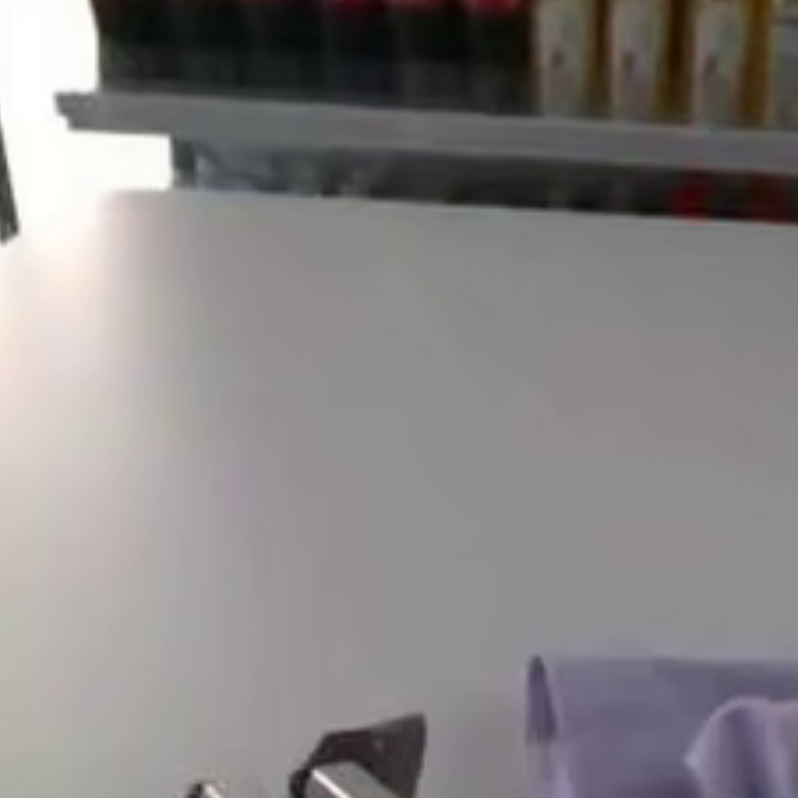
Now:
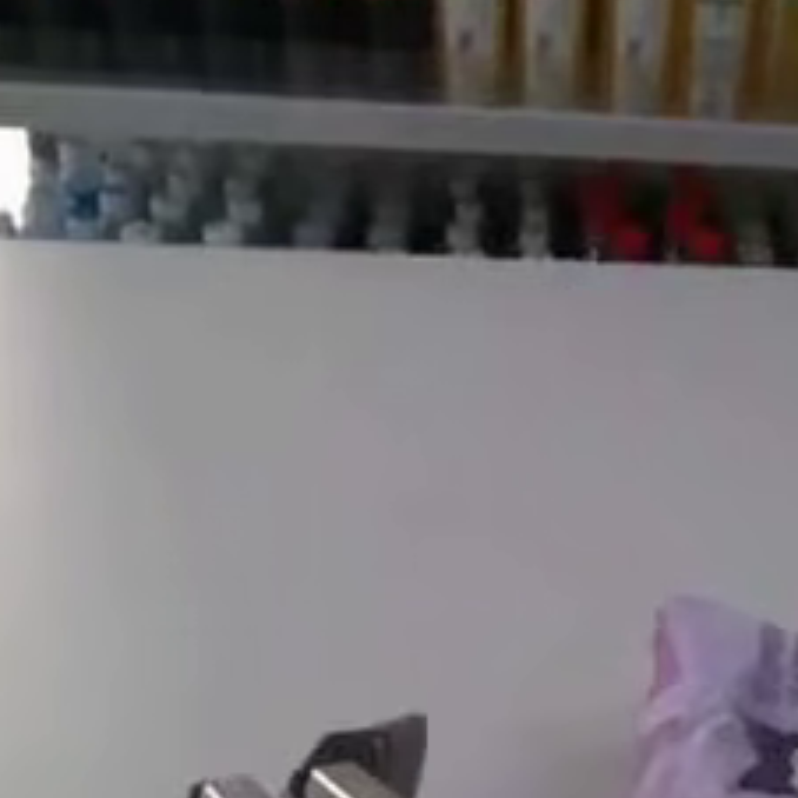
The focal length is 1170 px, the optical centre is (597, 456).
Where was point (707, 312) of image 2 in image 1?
[727, 250]
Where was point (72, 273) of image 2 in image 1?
[192, 210]
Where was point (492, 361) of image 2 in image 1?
[532, 278]
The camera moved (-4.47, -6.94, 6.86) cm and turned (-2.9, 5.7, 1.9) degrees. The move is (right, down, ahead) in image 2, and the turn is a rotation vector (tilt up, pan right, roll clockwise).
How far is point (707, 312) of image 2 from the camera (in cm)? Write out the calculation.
Same point in image 1: (727, 250)
Lens distortion: small
Without the rotation = (727, 250) rotated by (2.9, -5.7, -1.9) degrees = (603, 187)
Disparity in y = 187 − 312 = -125 px
Pixels from centre = 187 − 456 = -269 px
Depth = (focal length × move down − pixels from centre × move ahead) / disparity = (1170 × (-6.94) − (-269) × 6.86) / (-125) = (-8119.8 − (-1845.34)) / (-125) = -6274.46 / (-125) = 50.2 cm
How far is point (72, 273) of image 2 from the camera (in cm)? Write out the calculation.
Same point in image 1: (192, 210)
Lens distortion: small
Without the rotation = (192, 210) rotated by (2.9, -5.7, -1.9) degrees = (41, 152)
Disparity in y = 152 − 273 = -121 px
Pixels from centre = 152 − 456 = -304 px
Depth = (focal length × move down − pixels from centre × move ahead) / disparity = (1170 × (-6.94) − (-304) × 6.86) / (-121) = (-8119.8 − (-2085.44)) / (-121) = -6034.36 / (-121) = 49.9 cm
